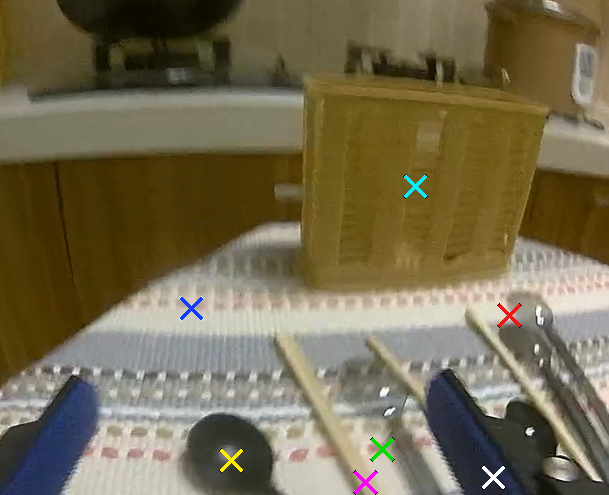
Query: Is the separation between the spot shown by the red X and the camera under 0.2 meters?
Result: No.
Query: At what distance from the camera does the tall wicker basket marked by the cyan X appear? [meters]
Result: Roughly 0.293 meters.
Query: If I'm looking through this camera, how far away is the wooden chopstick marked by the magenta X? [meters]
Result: Roughly 0.184 meters.
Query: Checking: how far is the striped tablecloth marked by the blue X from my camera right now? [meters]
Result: Roughly 0.295 meters.
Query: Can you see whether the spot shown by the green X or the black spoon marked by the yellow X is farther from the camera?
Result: The spot shown by the green X.
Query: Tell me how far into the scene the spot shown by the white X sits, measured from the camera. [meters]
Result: Roughly 0.073 meters.
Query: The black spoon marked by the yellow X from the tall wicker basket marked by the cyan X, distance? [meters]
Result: Roughly 0.207 meters.
